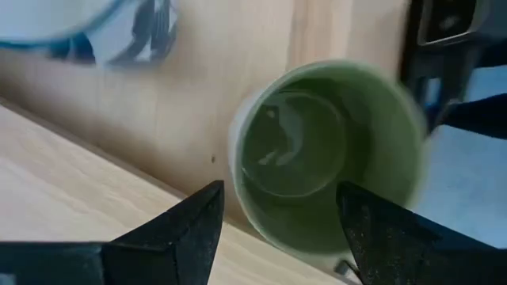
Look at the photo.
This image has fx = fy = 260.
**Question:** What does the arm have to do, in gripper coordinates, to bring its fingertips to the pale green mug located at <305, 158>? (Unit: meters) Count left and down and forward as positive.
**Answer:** (-0.030, 0.026, 0.096)

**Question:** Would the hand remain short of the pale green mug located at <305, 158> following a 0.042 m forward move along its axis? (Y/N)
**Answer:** Y

